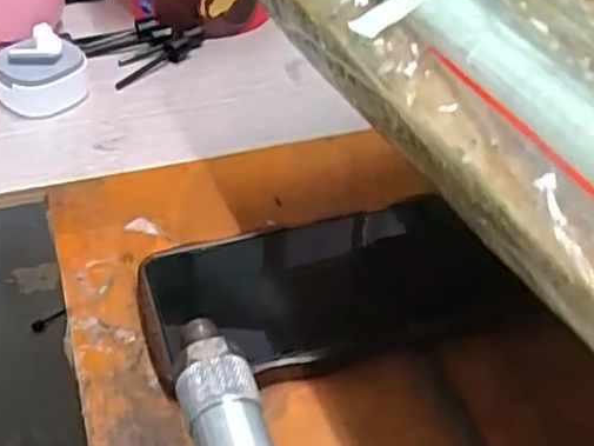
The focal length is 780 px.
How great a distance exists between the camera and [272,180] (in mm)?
427

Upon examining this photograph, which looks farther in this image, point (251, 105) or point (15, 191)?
point (251, 105)

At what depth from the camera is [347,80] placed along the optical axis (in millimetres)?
282

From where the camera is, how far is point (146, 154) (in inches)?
17.52

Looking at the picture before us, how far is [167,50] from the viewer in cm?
52.4

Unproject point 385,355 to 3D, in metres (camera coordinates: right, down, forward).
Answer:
(0.035, 0.054, 0.335)

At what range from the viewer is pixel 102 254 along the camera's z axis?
1.234ft

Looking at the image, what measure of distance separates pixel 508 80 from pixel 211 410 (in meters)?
0.130

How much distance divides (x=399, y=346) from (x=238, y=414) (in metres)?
0.121

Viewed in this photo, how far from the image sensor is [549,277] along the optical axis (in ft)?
0.645

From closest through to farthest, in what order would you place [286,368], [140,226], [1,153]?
[286,368] → [140,226] → [1,153]

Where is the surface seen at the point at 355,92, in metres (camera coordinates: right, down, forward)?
(0.021, -0.047, 0.280)

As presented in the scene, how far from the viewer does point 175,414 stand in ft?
1.024

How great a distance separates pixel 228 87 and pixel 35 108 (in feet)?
0.408

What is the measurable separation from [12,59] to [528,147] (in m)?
0.346

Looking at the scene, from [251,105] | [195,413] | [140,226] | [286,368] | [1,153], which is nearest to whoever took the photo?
[195,413]

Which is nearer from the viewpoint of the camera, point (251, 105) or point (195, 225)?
point (195, 225)

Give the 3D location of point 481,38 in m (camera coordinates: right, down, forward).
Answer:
(0.057, -0.058, 0.248)

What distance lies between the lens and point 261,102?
19.27 inches

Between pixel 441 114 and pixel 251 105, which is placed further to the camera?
pixel 251 105

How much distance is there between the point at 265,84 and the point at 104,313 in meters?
0.216

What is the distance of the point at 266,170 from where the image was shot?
17.09 inches

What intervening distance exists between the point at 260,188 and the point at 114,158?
9.0 centimetres
